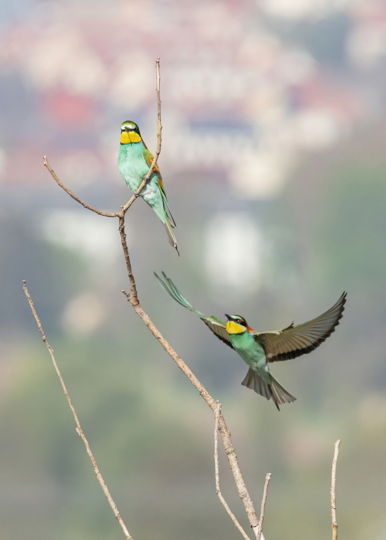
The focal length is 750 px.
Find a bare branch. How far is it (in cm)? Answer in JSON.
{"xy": [157, 333], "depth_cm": 133.5}
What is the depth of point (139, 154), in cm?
179.9
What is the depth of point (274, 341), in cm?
152.6
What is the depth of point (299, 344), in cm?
148.5
